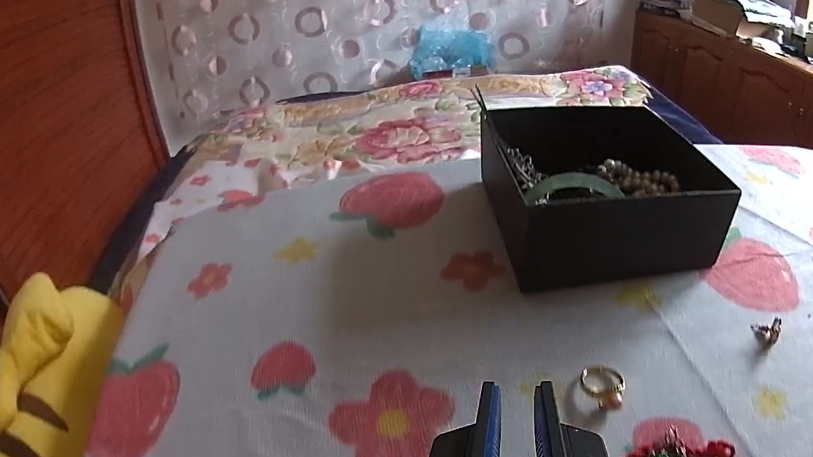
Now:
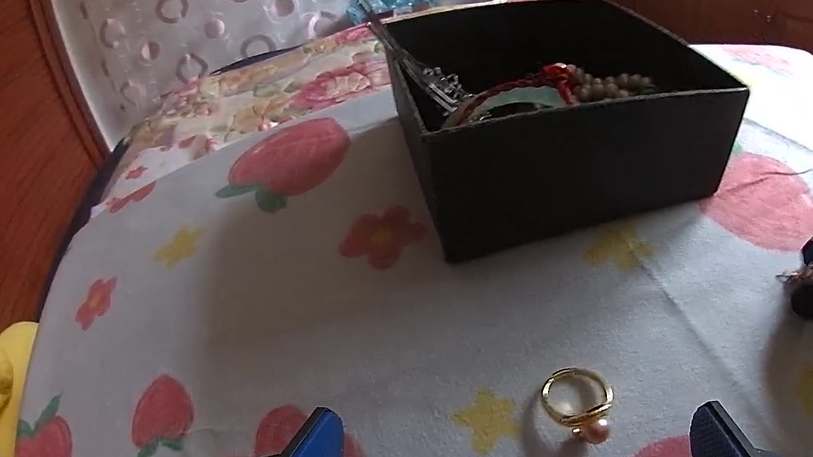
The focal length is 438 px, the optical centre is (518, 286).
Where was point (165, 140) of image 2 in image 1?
[230, 156]
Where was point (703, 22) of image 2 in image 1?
[740, 110]
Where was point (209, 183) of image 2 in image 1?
[320, 206]
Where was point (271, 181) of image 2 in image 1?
[379, 215]
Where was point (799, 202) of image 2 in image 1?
[779, 277]
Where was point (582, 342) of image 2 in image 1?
[608, 352]
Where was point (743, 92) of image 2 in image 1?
[737, 194]
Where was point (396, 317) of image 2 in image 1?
[483, 323]
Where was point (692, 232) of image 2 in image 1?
[691, 291]
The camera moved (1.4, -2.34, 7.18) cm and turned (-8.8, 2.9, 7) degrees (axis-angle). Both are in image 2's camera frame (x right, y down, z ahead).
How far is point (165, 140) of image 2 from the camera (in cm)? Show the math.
Match in image 1: (230, 156)
Lens distortion: too large to triangulate
Depth by eye: about 72.8 cm
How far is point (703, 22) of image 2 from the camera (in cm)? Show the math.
Match in image 1: (740, 110)
Lens distortion: too large to triangulate
Depth by eye: about 133.9 cm
